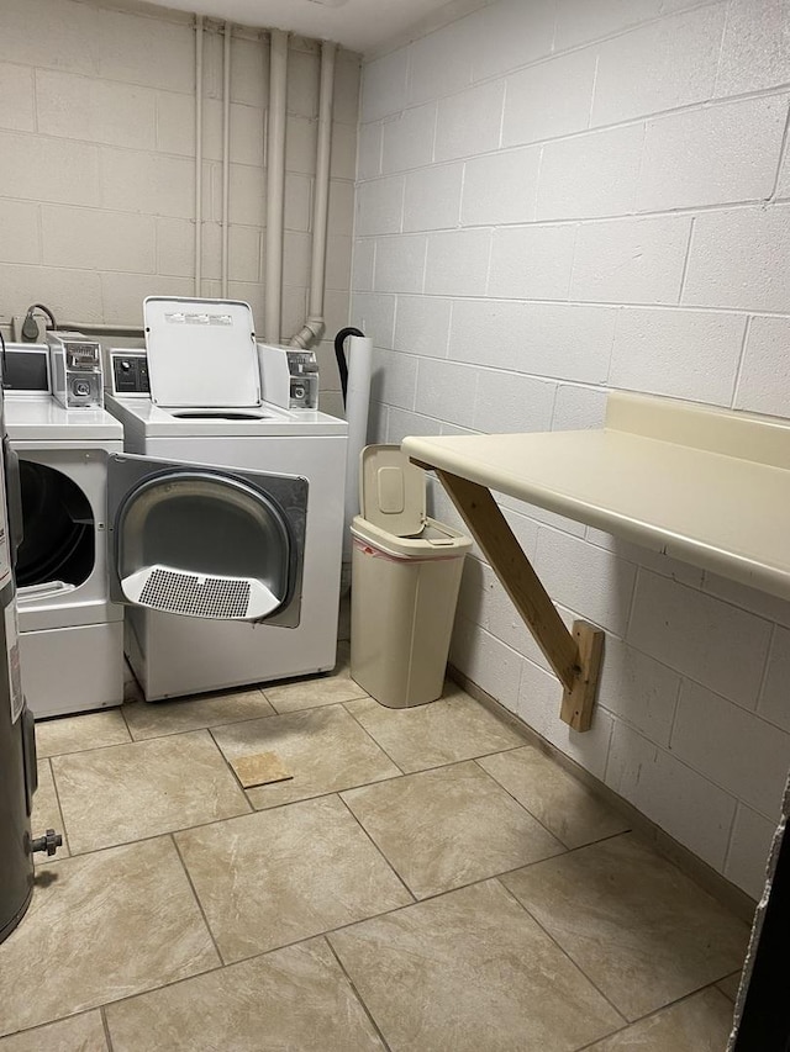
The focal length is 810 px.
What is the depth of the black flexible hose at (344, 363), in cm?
348.8
